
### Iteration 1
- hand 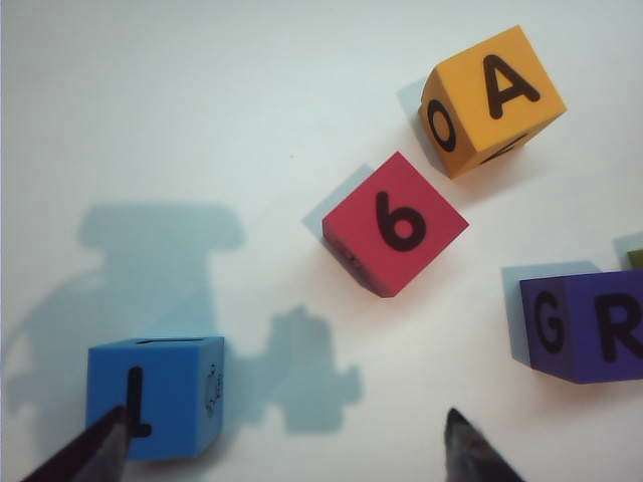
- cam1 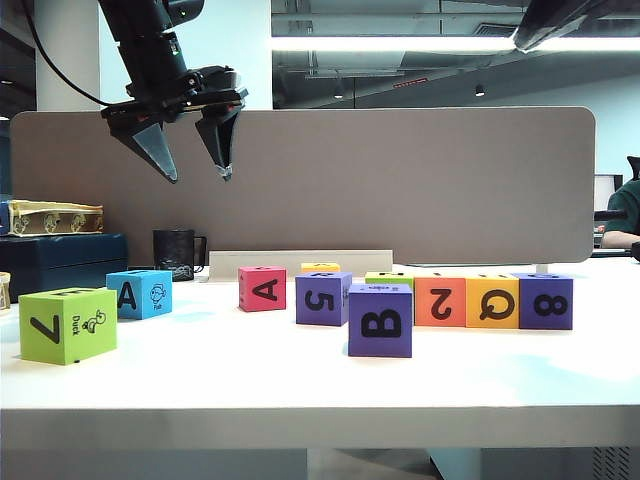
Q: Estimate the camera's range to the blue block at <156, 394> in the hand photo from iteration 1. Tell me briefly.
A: Roughly 20.6cm.

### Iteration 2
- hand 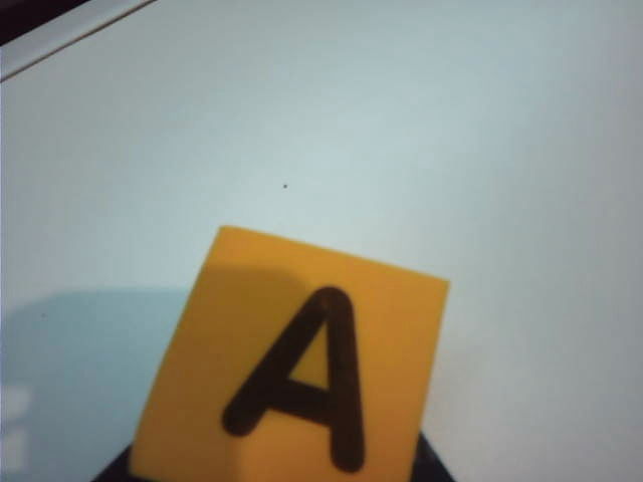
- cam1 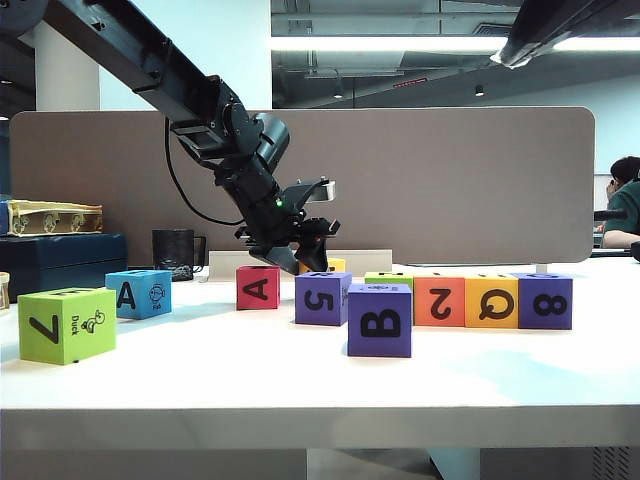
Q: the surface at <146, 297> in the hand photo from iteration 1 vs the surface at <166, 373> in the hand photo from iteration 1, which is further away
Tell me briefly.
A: The farther one is the surface at <146, 297> in the hand photo from iteration 1.
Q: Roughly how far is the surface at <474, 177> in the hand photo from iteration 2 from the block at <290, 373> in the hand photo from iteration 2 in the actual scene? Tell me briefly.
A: Roughly 10.6cm in a straight line.
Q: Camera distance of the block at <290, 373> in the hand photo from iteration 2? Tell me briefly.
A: It's about 8.2cm away.
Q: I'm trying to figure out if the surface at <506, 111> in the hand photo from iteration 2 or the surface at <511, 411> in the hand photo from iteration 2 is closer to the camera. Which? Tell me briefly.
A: The surface at <511, 411> in the hand photo from iteration 2 is in front.
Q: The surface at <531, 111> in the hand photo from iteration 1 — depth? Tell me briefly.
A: It's roughly 22.4cm from the lens.
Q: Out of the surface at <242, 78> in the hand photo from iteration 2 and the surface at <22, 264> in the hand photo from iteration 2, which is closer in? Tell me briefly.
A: The surface at <22, 264> in the hand photo from iteration 2, it seems.
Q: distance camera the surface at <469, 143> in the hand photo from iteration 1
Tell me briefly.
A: The camera is 22.6cm from the surface at <469, 143> in the hand photo from iteration 1.
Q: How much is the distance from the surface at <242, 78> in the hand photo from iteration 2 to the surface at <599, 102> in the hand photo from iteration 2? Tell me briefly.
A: Straight line: 13.2cm.
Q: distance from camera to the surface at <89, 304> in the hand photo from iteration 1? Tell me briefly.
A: Close to 26.1cm.
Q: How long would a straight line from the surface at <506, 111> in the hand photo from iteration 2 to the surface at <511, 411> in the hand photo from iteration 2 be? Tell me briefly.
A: My estimate is 10.3cm.
